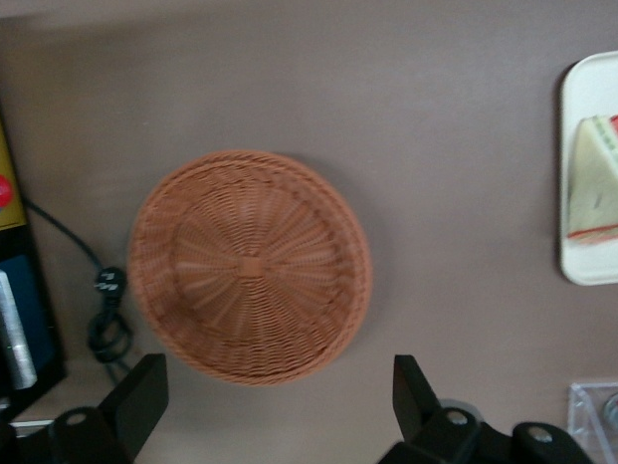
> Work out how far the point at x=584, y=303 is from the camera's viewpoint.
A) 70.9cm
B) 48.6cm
B)
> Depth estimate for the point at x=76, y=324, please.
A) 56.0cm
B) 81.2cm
A)
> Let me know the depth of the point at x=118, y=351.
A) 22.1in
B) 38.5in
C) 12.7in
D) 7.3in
A)
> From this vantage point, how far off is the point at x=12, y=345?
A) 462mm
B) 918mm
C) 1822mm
A)
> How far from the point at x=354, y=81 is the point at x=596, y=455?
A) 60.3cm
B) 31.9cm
A)
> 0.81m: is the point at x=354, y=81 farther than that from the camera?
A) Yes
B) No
B)
